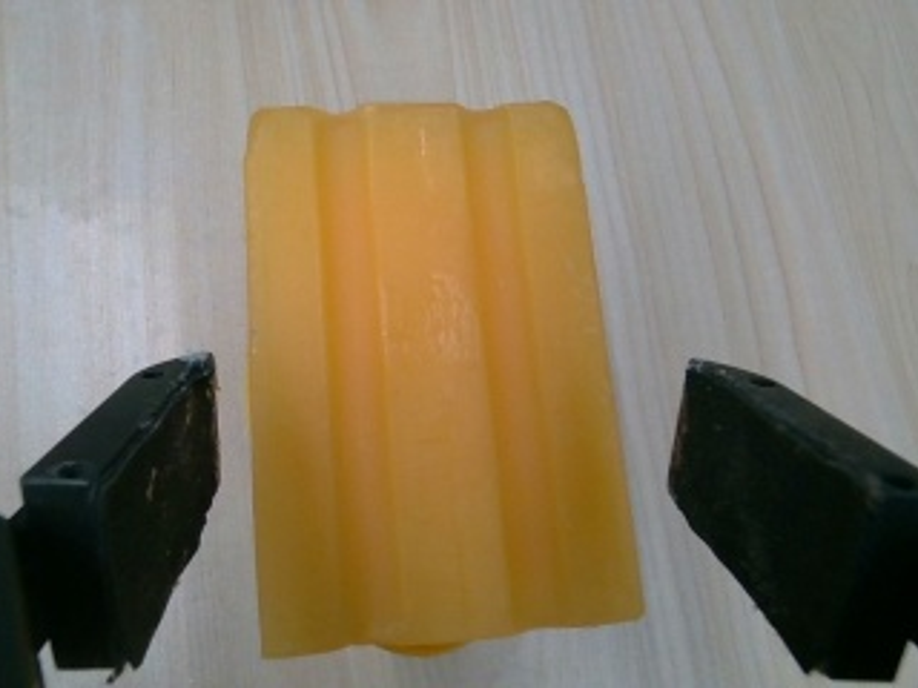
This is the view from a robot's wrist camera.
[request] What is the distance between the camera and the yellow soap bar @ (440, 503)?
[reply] Close to 11.5 cm.
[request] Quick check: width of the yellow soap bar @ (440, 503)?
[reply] 6.9 cm, roughly.
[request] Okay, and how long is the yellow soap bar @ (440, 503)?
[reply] It's about 10.6 cm long.
